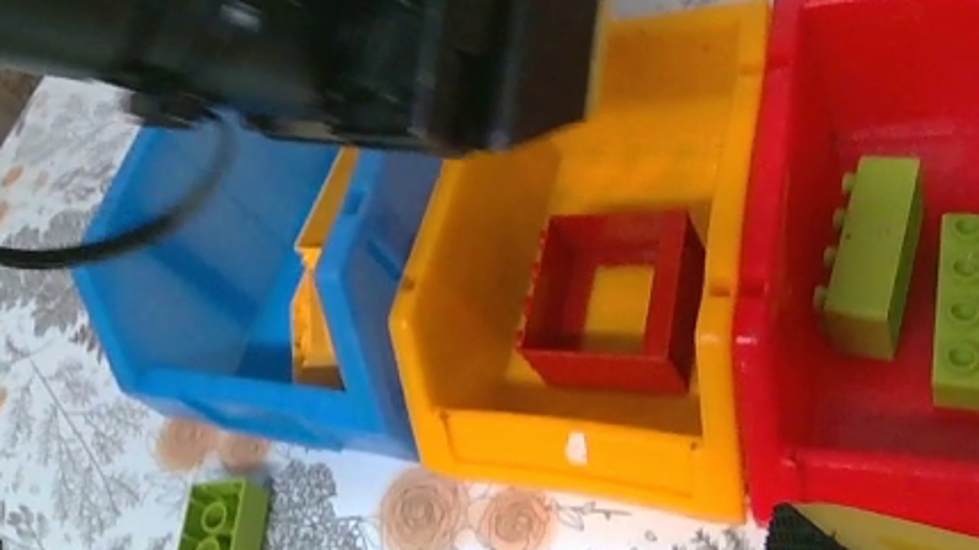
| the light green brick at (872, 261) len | 71 mm |
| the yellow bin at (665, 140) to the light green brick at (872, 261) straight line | 118 mm |
